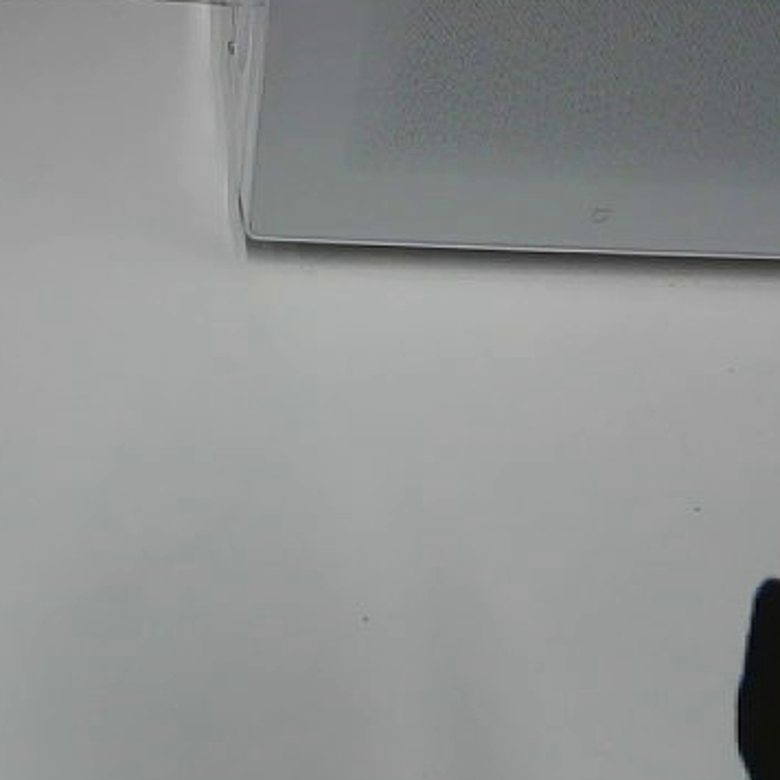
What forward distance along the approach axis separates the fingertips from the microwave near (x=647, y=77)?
38.0 cm

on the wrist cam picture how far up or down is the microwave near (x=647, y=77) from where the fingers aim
up 2.8 cm

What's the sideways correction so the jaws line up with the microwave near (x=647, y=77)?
right 14.9 cm

